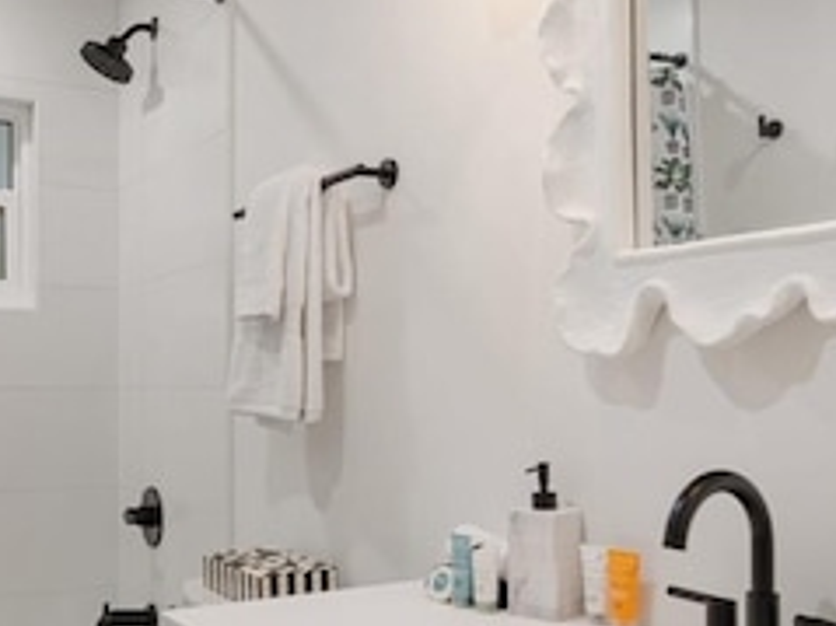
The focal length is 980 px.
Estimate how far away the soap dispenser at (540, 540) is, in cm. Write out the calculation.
Edges: (545, 460), (544, 619)
Physical span ≈ 21.5 cm
Span in pixels = √((545 - 544)² + (619 - 460)²) = 159 px
Distance = focal length × physical span / span in pixels = 980 × 21.5 / 159 = 132.5 cm
